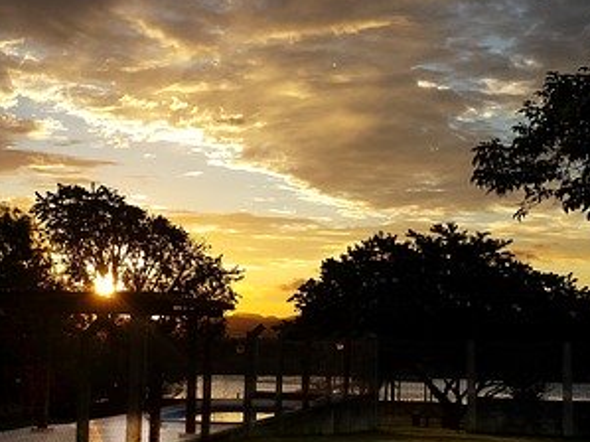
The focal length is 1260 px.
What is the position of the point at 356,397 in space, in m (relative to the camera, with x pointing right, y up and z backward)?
(1.71, -4.95, -35.52)

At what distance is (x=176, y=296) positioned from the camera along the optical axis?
65.0 ft

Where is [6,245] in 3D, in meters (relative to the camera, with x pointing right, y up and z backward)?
(-15.22, -1.31, -66.38)

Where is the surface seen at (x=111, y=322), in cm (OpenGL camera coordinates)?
(-345, -191, -2369)

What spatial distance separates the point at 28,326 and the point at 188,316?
22.0ft

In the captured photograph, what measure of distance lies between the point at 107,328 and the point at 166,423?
3.53 meters

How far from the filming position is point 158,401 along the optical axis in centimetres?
2146

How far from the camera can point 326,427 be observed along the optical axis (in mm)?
31091

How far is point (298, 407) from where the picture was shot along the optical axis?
30.6 m

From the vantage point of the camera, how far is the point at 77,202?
69.9m

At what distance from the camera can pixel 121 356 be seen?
1380 inches

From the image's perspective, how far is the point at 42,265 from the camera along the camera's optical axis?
67.4 m

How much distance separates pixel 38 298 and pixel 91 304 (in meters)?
1.79

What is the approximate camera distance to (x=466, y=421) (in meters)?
33.6

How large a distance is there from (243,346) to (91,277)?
4451 cm

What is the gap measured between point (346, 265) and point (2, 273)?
64.3ft

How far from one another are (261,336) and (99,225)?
45481 mm

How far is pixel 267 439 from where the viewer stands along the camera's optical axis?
24.8 m
